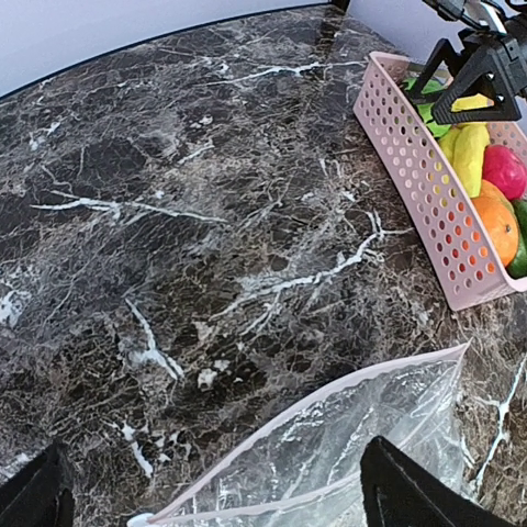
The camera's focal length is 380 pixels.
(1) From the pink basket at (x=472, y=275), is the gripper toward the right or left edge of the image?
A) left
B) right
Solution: A
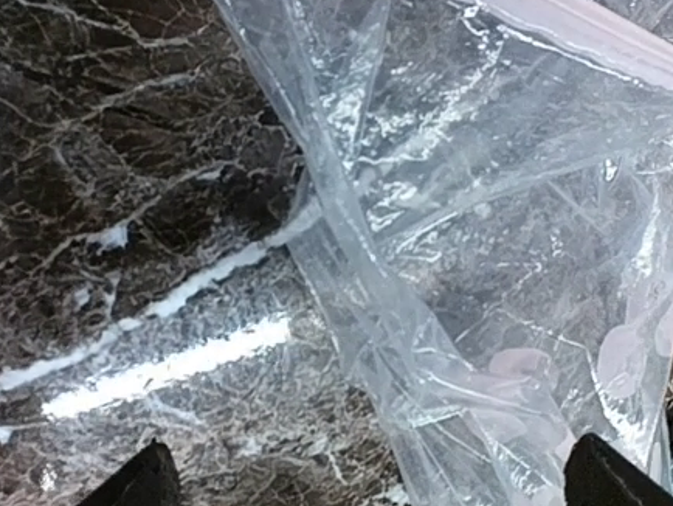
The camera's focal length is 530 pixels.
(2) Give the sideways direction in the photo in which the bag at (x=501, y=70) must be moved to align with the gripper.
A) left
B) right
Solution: A
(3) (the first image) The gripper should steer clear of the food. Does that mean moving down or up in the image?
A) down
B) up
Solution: A
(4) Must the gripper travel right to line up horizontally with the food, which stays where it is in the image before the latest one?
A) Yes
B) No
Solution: A
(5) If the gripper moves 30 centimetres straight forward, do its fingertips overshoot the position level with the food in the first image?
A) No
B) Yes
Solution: B
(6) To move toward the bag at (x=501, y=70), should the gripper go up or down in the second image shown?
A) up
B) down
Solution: A
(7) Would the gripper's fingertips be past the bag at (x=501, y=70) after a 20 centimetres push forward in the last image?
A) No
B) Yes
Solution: B
